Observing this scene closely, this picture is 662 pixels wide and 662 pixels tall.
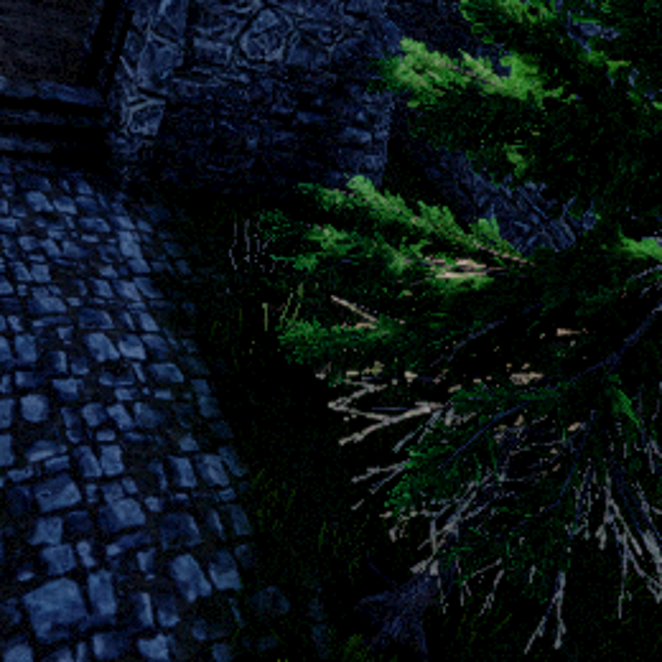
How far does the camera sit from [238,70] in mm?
11647

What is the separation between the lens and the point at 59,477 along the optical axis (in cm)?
749

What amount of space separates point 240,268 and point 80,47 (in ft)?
16.5

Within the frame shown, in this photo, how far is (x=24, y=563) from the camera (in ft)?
22.4

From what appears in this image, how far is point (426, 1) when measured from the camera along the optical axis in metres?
15.8

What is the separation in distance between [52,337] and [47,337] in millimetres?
51

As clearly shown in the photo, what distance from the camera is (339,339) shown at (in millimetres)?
4584

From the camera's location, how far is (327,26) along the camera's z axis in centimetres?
1176

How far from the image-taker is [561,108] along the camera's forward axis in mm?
3870

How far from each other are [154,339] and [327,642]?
381cm

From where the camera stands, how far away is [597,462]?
15.4 feet

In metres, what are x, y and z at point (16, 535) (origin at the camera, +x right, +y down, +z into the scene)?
(-2.53, 1.61, 7.00)

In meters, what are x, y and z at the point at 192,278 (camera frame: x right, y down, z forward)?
(-1.77, -0.74, 10.69)

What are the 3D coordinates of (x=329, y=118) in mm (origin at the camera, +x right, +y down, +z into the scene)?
(7, -3468, 12827)

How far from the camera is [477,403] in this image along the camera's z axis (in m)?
4.37
